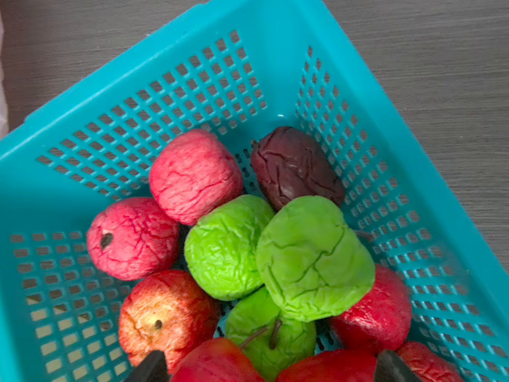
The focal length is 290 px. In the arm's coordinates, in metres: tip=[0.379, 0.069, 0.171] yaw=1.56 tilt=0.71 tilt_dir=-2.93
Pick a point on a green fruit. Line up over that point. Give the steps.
Green fruit: at (220, 242)
Going straight down, the gripper lands at: (304, 324)
Error right in the image: about -0.056 m
Error up in the image: about 0.043 m
Image right, in the arm's axes = (cos(yaw), sin(yaw)) = (cos(1.56), sin(1.56)) = (0.011, 1.000)
Image up, in the arm's axes = (-sin(yaw), cos(yaw)) = (-1.000, 0.011)
Move = error right * image right + error up * image up = -0.056 * (0.011, 1.000) + 0.043 * (-1.000, 0.011) = (-0.044, -0.056) m
New position = tip + move = (0.379, 0.069) + (-0.044, -0.056) = (0.335, 0.013) m
Length of the move = sqrt((-0.044)^2 + (-0.056)^2) = 0.071 m
Lined up before the move (within 0.02 m)? 0.071 >= 0.02, so no
